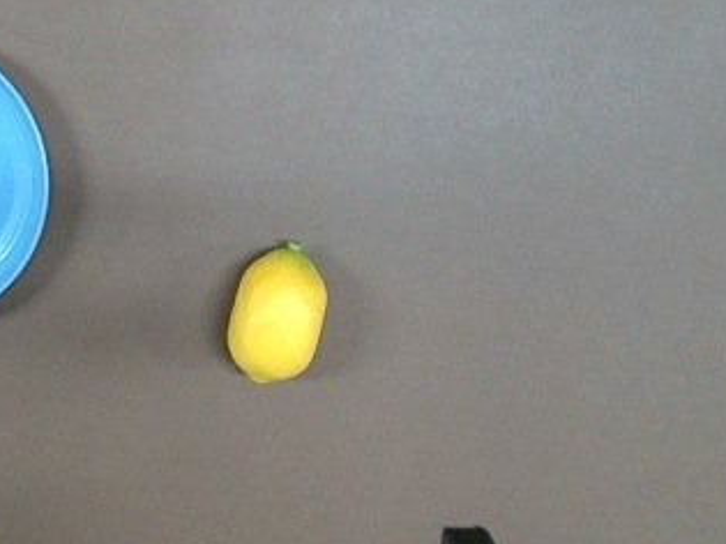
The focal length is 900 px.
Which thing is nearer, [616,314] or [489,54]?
[489,54]

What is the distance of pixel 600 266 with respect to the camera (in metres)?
0.633

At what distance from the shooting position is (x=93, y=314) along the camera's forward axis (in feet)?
2.004

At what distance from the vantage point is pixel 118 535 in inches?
25.37

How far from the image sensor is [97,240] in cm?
60.1

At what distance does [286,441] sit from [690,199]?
0.321 metres

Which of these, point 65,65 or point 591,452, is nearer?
point 65,65

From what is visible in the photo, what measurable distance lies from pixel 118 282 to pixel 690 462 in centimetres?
41.9

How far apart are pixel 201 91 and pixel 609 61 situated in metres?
0.271

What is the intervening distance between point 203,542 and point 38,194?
27.8cm

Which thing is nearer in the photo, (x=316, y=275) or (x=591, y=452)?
(x=316, y=275)

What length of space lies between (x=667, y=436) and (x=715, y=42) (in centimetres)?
27.0

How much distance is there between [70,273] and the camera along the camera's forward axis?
60.3 cm

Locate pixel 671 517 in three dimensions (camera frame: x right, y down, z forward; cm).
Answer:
(21.5, 17.2, 67.3)

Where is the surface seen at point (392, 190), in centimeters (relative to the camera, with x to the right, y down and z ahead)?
(1.9, -5.6, 61.1)

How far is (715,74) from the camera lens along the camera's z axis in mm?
614

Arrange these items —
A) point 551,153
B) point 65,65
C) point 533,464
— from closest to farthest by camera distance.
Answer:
point 65,65 < point 551,153 < point 533,464

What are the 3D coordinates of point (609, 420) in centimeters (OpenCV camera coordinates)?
(16.9, 10.2, 65.5)

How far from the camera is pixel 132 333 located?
61.5 centimetres

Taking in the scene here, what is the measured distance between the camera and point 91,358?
24.27 inches

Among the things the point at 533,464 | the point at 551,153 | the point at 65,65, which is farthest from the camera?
the point at 533,464

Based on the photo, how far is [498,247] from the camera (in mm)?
625

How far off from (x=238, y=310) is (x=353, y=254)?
0.095 meters
